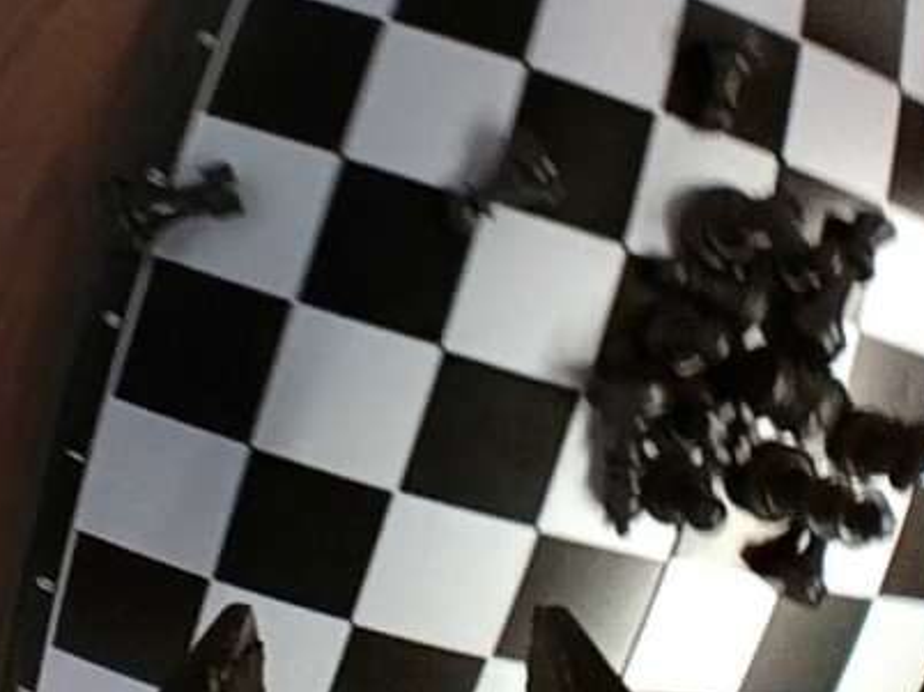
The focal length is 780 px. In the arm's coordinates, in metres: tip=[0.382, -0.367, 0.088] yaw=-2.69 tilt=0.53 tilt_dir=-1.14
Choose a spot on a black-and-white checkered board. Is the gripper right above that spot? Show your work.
Black-and-white checkered board: at (339, 442)
Where the gripper would land: (393, 525)
Gap right in the picture ≈ -0.010 m
Gap up in the picture ≈ 0.017 m
Picture right, in the arm's axes = (cos(yaw), sin(yaw)) = (cos(-2.69), sin(-2.69)) = (-0.900, -0.436)
Picture up, in the arm's axes = (-sin(yaw), cos(yaw)) = (0.436, -0.900)
Move = gap right · picture right + gap up · picture up = -0.010 · (-0.900, -0.436) + 0.017 · (0.436, -0.900) = (0.016, -0.011) m
Target = tip + move = (0.382, -0.367) + (0.016, -0.011) = (0.398, -0.378) m
Distance to move = √(0.016² + (-0.011)²) = 0.019 m
Lined up (within 0.02 m)? 0.019 < 0.02, so yes
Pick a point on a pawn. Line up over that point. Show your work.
Pawn: at (145, 208)
Where the gripper would land: (393, 525)
Gap right in the picture ≈ -0.049 m
Gap up in the picture ≈ 0.064 m
Picture right, in the arm's axes = (cos(yaw), sin(yaw)) = (cos(-2.69), sin(-2.69)) = (-0.900, -0.436)
Picture up, in the arm's axes = (-sin(yaw), cos(yaw)) = (0.436, -0.900)
Move = gap right · picture right + gap up · picture up = -0.049 · (-0.900, -0.436) + 0.064 · (0.436, -0.900) = (0.072, -0.036) m
Target = tip + move = (0.382, -0.367) + (0.072, -0.036) = (0.454, -0.403) m
Distance to move = √(0.072² + (-0.036)²) = 0.080 m
Lined up before the move (within 0.02 m)? 0.080 ≥ 0.02, so no
